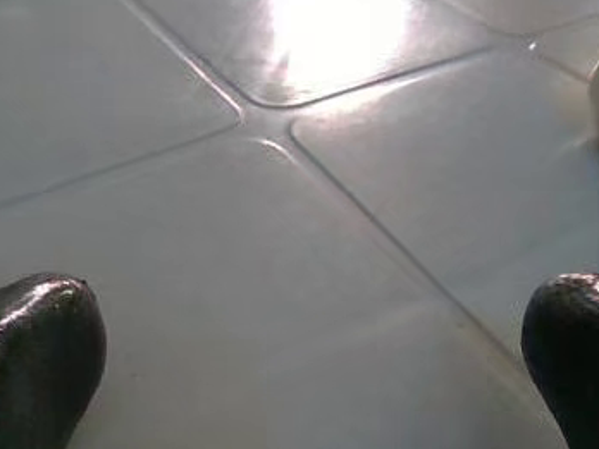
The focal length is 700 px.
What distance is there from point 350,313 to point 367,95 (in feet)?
0.281

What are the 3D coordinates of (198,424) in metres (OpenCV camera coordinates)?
(-0.016, 0.031, 0.105)

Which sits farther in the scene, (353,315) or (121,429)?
(353,315)

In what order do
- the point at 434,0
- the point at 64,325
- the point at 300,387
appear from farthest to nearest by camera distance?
the point at 434,0 > the point at 300,387 > the point at 64,325

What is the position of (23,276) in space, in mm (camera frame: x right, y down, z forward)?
(-50, 9, 124)

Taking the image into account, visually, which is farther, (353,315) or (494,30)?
(494,30)

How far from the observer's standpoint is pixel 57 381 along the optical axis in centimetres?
8.7

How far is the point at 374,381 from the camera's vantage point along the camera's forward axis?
4.56 inches

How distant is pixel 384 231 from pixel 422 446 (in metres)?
0.051

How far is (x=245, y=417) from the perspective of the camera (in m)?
0.107

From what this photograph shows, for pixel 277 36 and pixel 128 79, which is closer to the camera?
pixel 128 79

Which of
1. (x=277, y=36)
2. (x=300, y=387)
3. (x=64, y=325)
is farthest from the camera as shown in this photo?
(x=277, y=36)

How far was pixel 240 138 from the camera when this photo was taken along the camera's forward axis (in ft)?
0.551

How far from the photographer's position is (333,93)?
192 mm

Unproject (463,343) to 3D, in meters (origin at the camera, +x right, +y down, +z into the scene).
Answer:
(0.029, 0.021, 0.124)

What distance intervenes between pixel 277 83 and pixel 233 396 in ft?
0.348

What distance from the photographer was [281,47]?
21.1cm

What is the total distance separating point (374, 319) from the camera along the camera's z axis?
12.6 cm

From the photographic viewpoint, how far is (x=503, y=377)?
0.391 feet

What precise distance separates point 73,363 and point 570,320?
66 millimetres

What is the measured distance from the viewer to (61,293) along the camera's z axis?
0.090 meters

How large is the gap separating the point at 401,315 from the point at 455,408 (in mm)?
20

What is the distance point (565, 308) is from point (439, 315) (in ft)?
0.127
